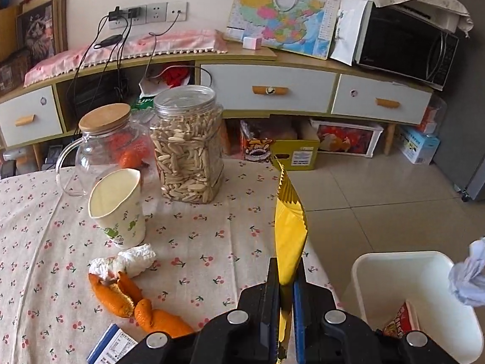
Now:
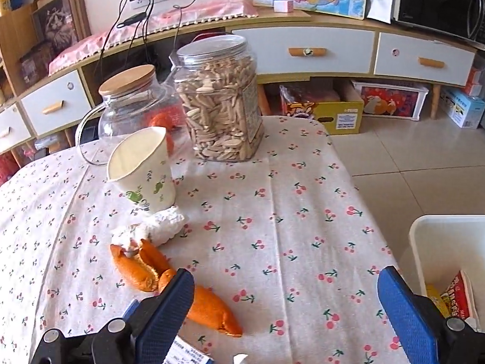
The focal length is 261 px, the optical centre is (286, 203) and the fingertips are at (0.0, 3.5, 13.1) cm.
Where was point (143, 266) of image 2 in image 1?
[120, 295]
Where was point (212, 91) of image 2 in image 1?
[183, 142]
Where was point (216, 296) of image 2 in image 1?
[184, 322]
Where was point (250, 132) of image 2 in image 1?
[213, 178]
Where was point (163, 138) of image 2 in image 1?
[138, 182]
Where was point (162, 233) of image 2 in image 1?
[136, 267]
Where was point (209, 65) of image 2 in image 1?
[182, 118]
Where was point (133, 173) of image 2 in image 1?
[112, 213]
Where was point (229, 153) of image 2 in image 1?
[193, 195]
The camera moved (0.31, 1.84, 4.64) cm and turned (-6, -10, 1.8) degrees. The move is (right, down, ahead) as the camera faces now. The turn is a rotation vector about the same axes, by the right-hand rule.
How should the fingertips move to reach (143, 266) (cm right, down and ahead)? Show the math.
Same point in image 1: (120, 295)
Lens distortion: too large to triangulate
Depth ≈ 21.7 cm
Right of the camera ≈ -13.7 cm
Down from the camera ≈ 6.1 cm
Offset = (right, down, depth) − fingertips = (-13.7, 6.1, 21.7) − (0.0, 3.5, 13.1) = (-13.7, 2.6, 8.6) cm
Is that point where the fingertips would close? no
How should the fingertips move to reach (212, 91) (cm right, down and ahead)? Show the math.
Same point in image 1: (183, 142)
Lens distortion: too large to triangulate
Depth ≈ 25.7 cm
Right of the camera ≈ -8.0 cm
Down from the camera ≈ -12.1 cm
Offset = (right, down, depth) − fingertips = (-8.0, -12.1, 25.7) − (0.0, 3.5, 13.1) = (-8.0, -15.6, 12.6) cm
Is that point where the fingertips would close? no
